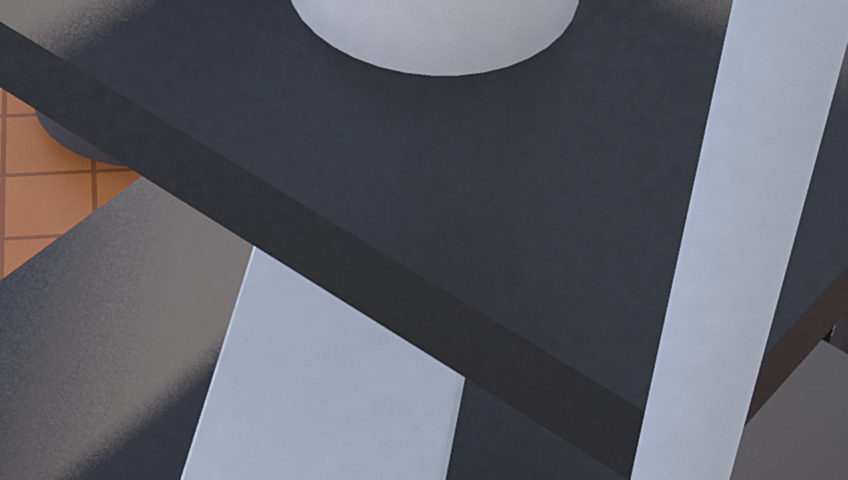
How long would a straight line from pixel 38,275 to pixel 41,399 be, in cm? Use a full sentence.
The segment joining pixel 38,275 and pixel 41,399 has a length of 4.6 centimeters.

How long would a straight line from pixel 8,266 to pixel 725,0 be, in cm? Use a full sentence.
The segment joining pixel 8,266 and pixel 725,0 has a length of 49.3 centimeters.

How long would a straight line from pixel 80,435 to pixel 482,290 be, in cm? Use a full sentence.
The segment joining pixel 80,435 and pixel 482,290 has a length of 22.0 centimeters.

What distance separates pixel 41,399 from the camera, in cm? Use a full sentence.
The depth of pixel 41,399 is 53.0 centimeters.

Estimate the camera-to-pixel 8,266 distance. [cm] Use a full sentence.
The camera is separated from pixel 8,266 by 82.3 centimeters.

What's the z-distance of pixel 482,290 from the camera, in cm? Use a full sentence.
In camera coordinates, pixel 482,290 has a depth of 33.1 centimeters.

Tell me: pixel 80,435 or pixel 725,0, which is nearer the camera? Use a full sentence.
Comparing how far pixel 80,435 and pixel 725,0 are from the camera, the nearer is pixel 725,0.

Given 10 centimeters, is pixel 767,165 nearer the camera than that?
no

